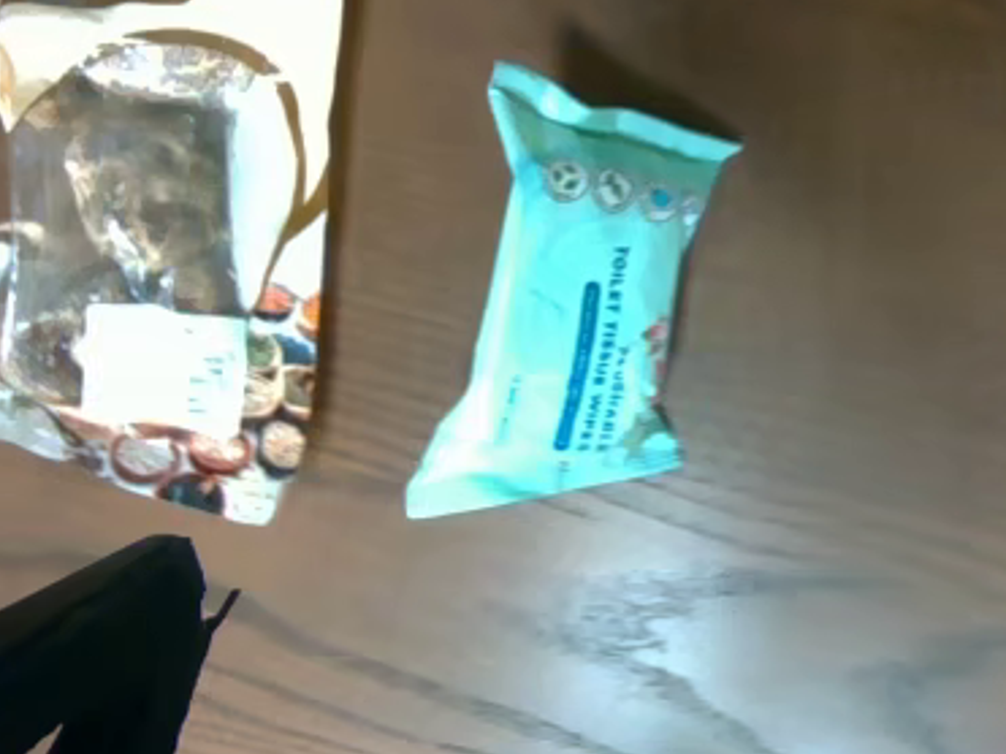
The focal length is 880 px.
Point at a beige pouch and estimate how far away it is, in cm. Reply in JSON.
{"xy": [101, 343], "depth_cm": 27.8}
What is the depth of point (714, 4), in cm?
29.2
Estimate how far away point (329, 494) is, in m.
0.308
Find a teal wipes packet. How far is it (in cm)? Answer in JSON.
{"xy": [554, 427], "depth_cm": 25.1}
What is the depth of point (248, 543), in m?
0.312
